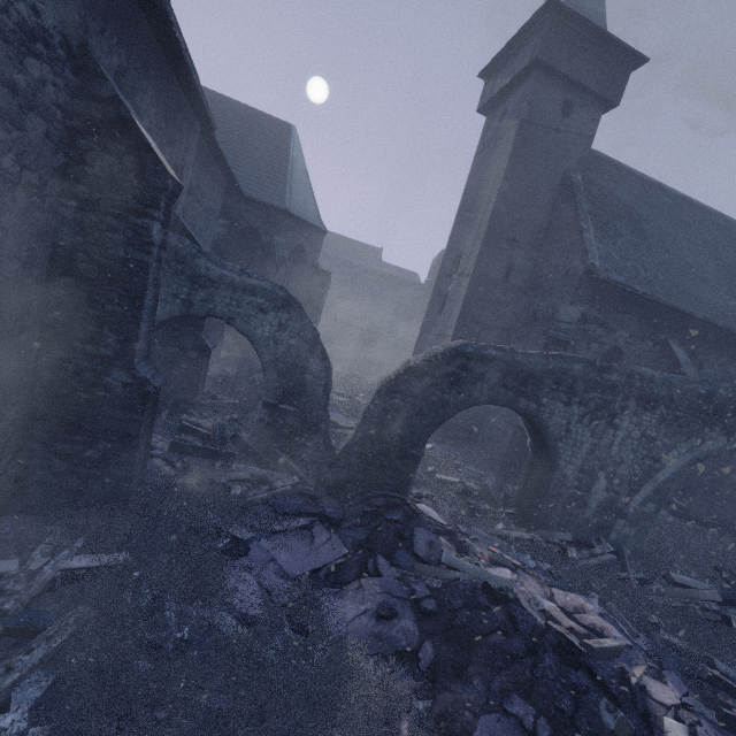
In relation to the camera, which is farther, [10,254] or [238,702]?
[10,254]

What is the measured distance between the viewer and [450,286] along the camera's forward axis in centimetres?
1499

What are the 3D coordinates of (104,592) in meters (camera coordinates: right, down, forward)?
(-2.91, 2.47, 4.05)

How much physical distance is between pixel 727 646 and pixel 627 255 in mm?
11168

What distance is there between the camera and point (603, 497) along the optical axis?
8461 mm

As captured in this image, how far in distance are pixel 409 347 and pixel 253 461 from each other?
2805 cm

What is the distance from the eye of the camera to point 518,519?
863 centimetres

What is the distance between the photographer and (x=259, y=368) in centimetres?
1484

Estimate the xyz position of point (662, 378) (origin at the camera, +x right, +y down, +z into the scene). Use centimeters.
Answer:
(673, 25, 839)

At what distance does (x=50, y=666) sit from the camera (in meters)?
3.31

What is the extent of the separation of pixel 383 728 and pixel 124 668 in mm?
2454

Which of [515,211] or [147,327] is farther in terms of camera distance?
[515,211]

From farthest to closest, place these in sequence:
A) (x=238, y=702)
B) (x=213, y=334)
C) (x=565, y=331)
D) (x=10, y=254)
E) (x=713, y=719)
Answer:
(x=213, y=334)
(x=565, y=331)
(x=713, y=719)
(x=10, y=254)
(x=238, y=702)

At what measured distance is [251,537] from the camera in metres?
5.66

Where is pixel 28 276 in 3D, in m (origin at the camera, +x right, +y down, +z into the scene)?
(-3.95, -1.06, 4.28)

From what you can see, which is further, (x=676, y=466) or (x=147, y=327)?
(x=676, y=466)

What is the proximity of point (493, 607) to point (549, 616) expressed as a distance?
3.89 ft

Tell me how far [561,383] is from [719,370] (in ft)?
35.5

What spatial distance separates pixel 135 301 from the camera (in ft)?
16.0

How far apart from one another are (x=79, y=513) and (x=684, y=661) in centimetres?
936

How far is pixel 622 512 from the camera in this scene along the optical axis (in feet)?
28.4

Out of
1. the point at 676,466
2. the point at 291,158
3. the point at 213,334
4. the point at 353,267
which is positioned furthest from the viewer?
the point at 353,267

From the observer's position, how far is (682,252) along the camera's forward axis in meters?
14.4
